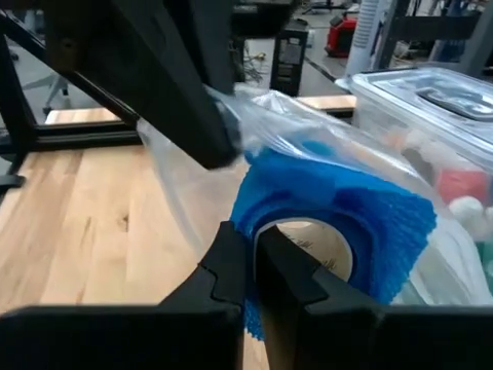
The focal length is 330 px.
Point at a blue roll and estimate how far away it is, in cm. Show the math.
Location: (294, 188)
Opposite edges: (246, 178), (419, 253)
Size in the image = √((419 - 246)² + (253 - 178)²) = 189 px
Physical size ≈ 5.7 cm
Depth = focal length · physical size / size in the image = 330 · 5.7 / 189 = 10.0 cm
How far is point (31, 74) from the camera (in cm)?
276.7
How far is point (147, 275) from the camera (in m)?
0.395
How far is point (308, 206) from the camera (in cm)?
9.8
